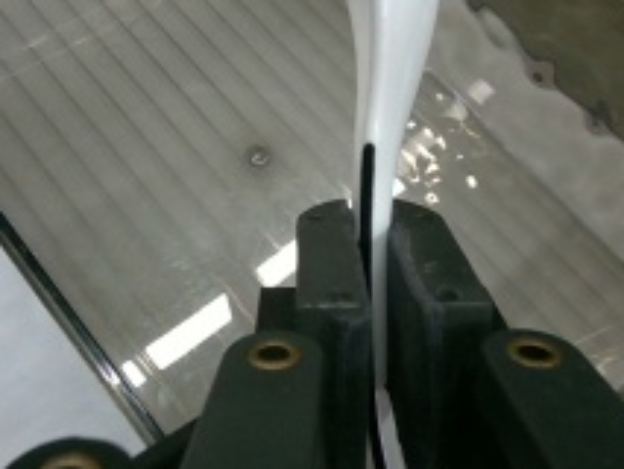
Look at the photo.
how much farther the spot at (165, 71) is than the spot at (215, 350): 0.03 meters.
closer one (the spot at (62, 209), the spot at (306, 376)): The spot at (306, 376).
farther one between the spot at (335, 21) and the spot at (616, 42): The spot at (335, 21).
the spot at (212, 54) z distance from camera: 0.22 meters.
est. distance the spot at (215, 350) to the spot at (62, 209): 0.06 meters.
